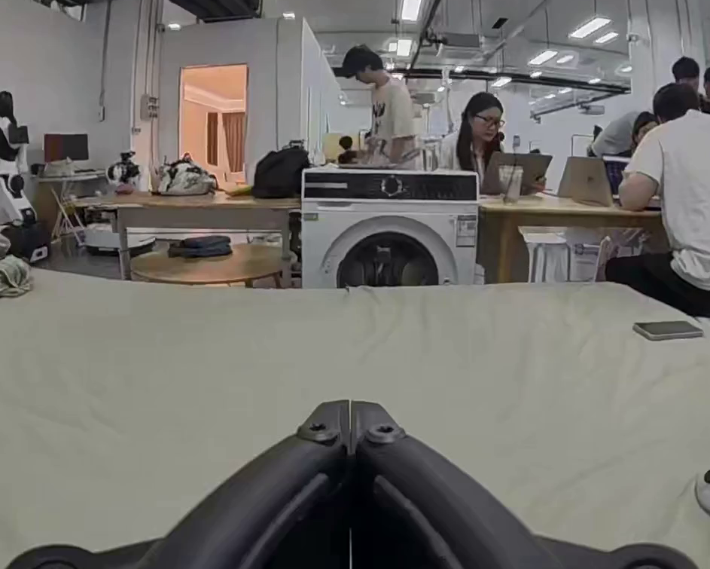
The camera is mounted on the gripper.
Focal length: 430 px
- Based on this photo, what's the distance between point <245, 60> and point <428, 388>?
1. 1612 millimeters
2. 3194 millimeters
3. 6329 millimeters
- 3
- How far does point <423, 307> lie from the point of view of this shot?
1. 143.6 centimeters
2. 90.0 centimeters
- 2
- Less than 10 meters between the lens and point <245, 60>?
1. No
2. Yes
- 2
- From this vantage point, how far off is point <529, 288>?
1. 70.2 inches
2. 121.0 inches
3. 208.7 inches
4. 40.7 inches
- 4
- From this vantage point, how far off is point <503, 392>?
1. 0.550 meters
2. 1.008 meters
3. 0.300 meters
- 1
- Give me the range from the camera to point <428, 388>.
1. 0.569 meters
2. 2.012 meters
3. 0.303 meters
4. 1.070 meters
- 1
